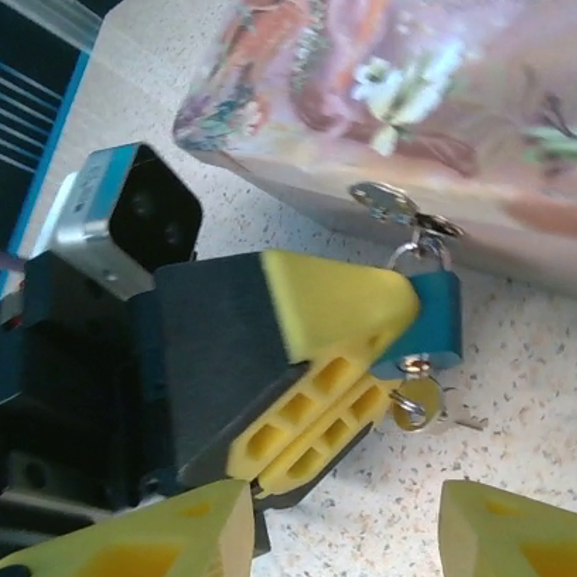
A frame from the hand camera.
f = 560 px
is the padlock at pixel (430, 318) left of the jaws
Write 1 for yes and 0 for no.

0

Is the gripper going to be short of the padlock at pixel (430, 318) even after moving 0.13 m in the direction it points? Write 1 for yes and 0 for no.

0

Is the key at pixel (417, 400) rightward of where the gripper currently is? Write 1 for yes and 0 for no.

1

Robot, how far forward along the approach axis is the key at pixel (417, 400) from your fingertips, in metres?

0.044 m.

